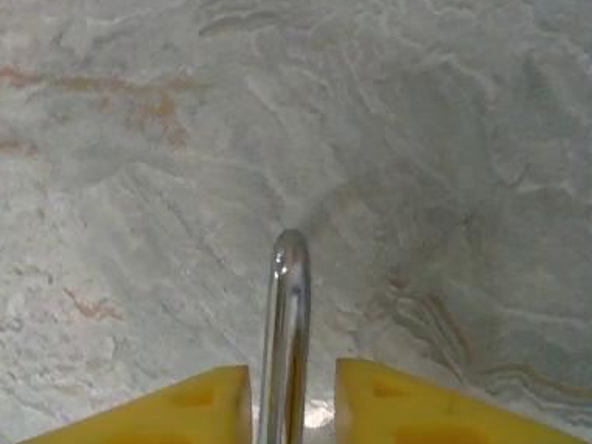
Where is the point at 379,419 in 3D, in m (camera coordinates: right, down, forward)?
(0.010, 0.023, 0.074)

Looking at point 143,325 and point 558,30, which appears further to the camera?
point 143,325

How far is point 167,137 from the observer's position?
0.127 metres

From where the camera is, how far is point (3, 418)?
0.154 metres

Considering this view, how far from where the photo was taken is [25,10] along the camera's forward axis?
0.133 m

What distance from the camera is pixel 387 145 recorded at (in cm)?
11.2

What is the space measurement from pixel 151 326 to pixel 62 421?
0.036 metres

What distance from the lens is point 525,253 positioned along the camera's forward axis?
108 millimetres

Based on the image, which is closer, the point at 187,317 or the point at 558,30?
the point at 558,30

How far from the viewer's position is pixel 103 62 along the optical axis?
12.9cm

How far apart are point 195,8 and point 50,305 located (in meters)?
0.077

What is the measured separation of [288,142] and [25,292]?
0.076 metres

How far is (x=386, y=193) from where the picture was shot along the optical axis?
0.114 m

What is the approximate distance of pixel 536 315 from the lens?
109mm

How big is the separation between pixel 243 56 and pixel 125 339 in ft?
0.224

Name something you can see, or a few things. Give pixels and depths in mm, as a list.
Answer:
- padlock (288,311): 118 mm

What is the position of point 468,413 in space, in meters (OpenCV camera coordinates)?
(0.020, 0.023, 0.074)
